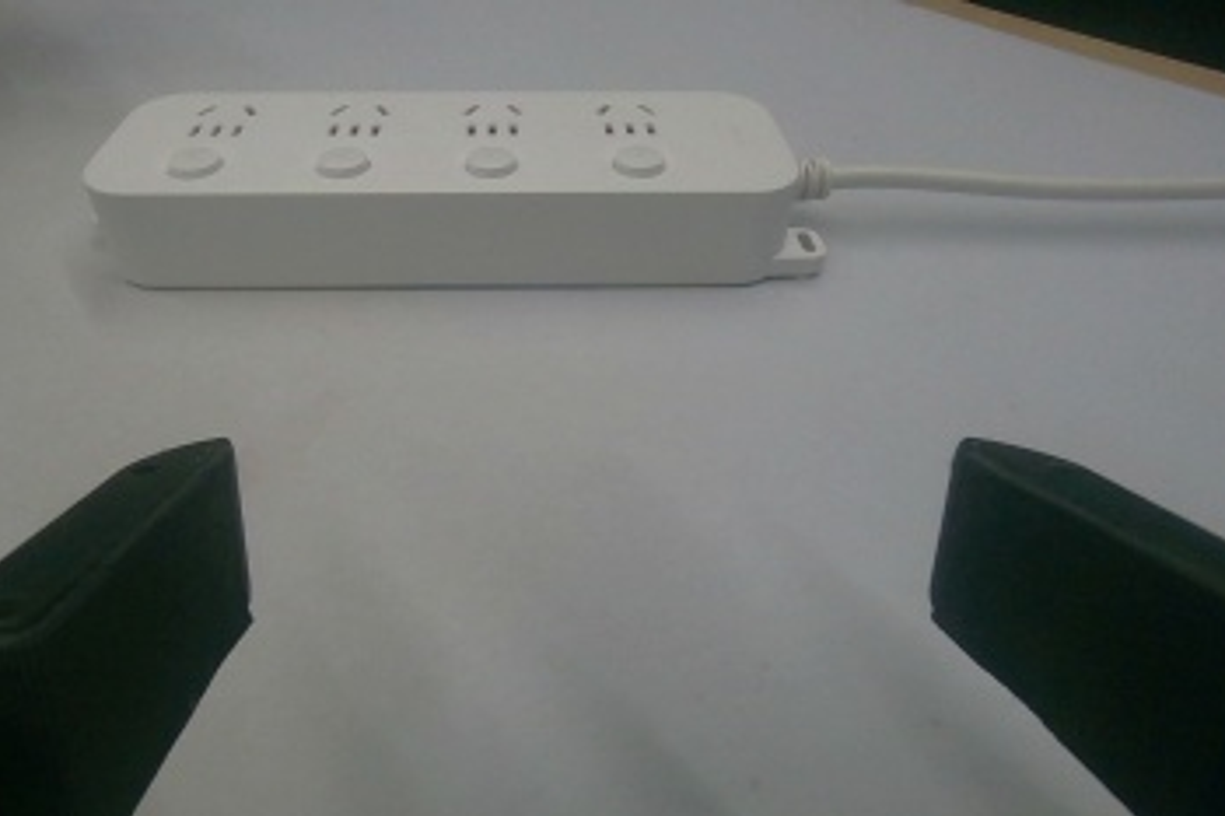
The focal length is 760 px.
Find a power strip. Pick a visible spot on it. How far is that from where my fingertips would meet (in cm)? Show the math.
Where the fingertips would meet: pixel (566, 478), depth ≈ 11.2 cm
Power strip: pixel (264, 190), depth ≈ 20.4 cm
Forward = object depth − fingertip depth = 20.4 − 11.2 = 9.2 cm
Right of the fingertips ≈ -7.4 cm
Down from the fingertips ≈ -7.1 cm
Total distance = √(forward² + right² + down²) = √(9.2² + (-7.4)² + (-7.1)²) = 13.8 cm
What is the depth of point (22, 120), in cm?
30.5
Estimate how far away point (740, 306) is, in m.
0.221
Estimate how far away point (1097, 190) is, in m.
0.239
